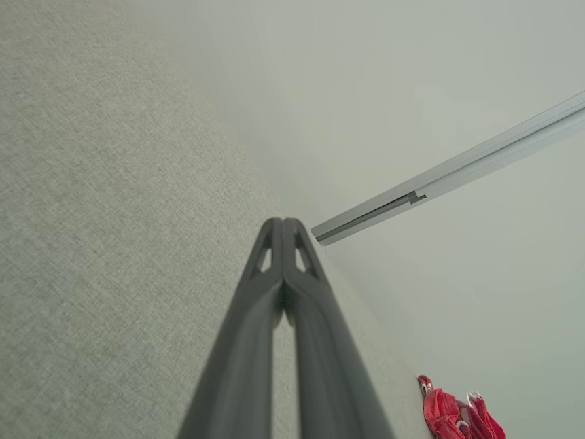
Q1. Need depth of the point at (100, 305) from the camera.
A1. approximately 6.8 in

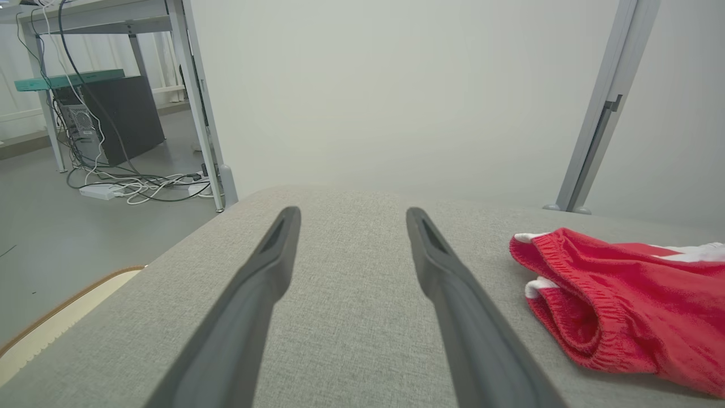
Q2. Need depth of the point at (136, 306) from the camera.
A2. approximately 10.1 in

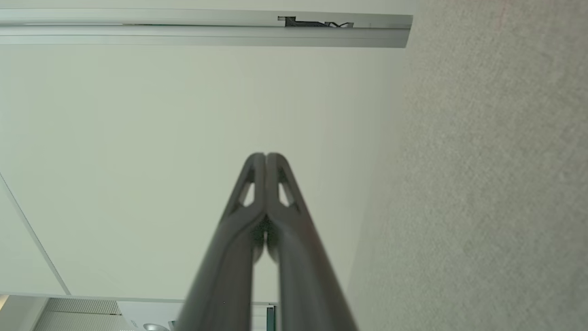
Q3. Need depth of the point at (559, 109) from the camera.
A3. approximately 6.5 in

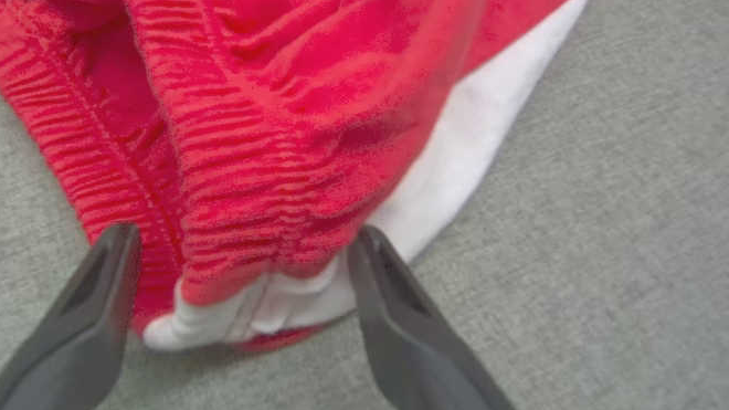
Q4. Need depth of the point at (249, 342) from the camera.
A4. approximately 4.2 in

